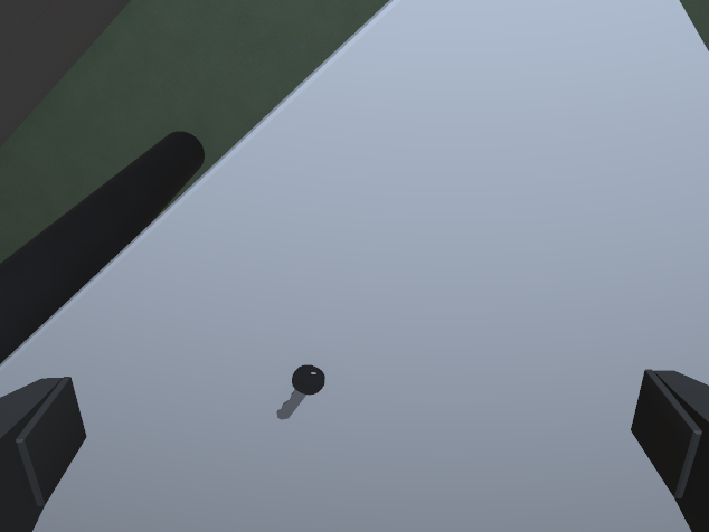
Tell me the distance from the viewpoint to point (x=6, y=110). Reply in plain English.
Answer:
The picture puts point (x=6, y=110) at a depth of 101 centimetres.
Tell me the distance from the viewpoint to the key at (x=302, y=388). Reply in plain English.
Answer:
The picture puts the key at (x=302, y=388) at a depth of 34 centimetres.
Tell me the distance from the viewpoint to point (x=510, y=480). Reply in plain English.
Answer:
The picture puts point (x=510, y=480) at a depth of 37 centimetres.
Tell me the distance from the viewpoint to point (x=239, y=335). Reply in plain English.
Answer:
The picture puts point (x=239, y=335) at a depth of 32 centimetres.
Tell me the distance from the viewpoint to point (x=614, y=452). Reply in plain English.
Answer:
The picture puts point (x=614, y=452) at a depth of 36 centimetres.
